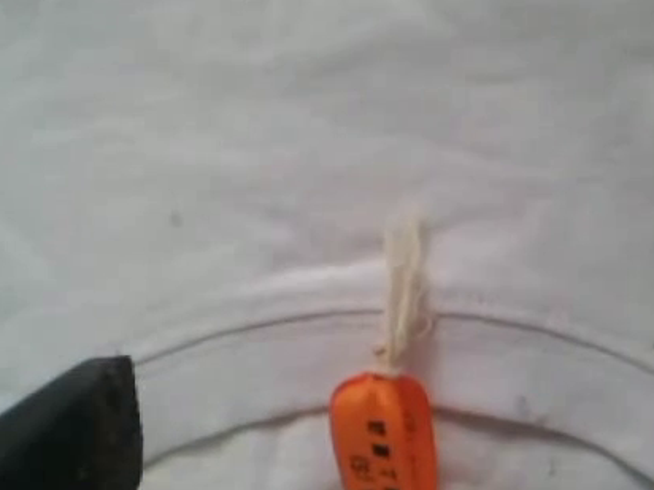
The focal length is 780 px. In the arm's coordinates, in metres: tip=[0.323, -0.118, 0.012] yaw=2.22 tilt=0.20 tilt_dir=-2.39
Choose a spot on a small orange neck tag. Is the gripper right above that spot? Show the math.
Small orange neck tag: at (388, 481)
Spot straight below the gripper: (432, 355)
Error right in the image: about -0.007 m
Error up in the image: about -0.016 m
Image right, in the arm's axes = (cos(yaw), sin(yaw)) = (cos(2.22), sin(2.22)) = (-0.605, 0.797)
Image up, in the arm's axes = (-sin(yaw), cos(yaw)) = (-0.797, -0.605)
Move = error right * image right + error up * image up = -0.007 * (-0.605, 0.797) + (-0.016) * (-0.797, -0.605) = (0.017, 0.004) m
Goal = tip + move = (0.323, -0.118) + (0.017, 0.004) = (0.340, -0.114) m
Distance to move = sqrt(0.017^2 + 0.004^2) = 0.017 m
Lined up (within 0.02 m)? 0.017 < 0.02, so yes
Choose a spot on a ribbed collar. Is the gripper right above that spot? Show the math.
Ribbed collar: at (551, 392)
Spot straight below the gripper: (432, 355)
Error right in the image: about 0.022 m
Error up in the image: about -0.007 m
Image right, in the arm's axes = (cos(yaw), sin(yaw)) = (cos(2.22), sin(2.22)) = (-0.605, 0.797)
Image up, in the arm's axes = (-sin(yaw), cos(yaw)) = (-0.797, -0.605)
Move = error right * image right + error up * image up = 0.022 * (-0.605, 0.797) + (-0.007) * (-0.797, -0.605) = (-0.008, 0.022) m
Goal = tip + move = (0.323, -0.118) + (-0.008, 0.022) = (0.315, -0.096) m
Distance to move = sqrt((-0.008)^2 + 0.022^2) = 0.023 m
Lined up (within 0.02 m)? 0.023 >= 0.02, so no
